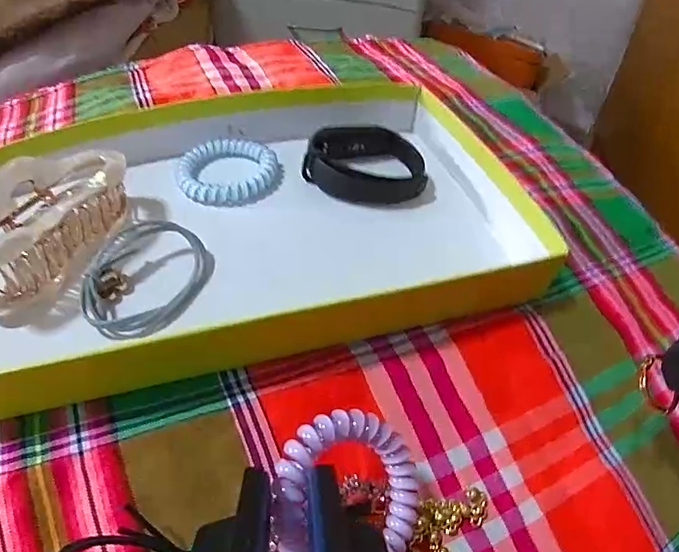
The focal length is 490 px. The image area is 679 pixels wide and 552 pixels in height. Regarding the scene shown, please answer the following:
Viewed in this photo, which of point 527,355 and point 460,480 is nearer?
point 460,480

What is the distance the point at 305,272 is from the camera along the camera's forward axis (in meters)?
0.215

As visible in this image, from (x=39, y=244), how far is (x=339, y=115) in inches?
7.28

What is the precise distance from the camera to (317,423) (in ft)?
0.427

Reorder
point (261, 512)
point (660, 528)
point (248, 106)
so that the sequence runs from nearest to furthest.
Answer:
point (261, 512) → point (660, 528) → point (248, 106)

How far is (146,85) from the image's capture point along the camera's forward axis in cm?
31.0

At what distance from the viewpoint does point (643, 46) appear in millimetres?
1050

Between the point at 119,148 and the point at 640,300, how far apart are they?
0.301 m

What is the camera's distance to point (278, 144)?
280mm

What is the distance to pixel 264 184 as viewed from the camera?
24.3 centimetres

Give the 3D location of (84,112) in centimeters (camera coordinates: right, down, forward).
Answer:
(-16.3, -11.4, 28.3)

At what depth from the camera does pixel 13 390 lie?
137 millimetres

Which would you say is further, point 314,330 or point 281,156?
point 281,156

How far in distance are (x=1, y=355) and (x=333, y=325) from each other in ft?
0.449

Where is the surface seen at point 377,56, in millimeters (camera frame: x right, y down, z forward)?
(35, -188, 392)

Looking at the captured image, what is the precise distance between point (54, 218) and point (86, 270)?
0.110ft

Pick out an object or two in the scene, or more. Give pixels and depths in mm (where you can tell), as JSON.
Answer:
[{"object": "purple coil bracelet", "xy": [350, 444]}, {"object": "tray", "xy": [212, 348], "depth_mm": 161}]

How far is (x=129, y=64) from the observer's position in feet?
1.119
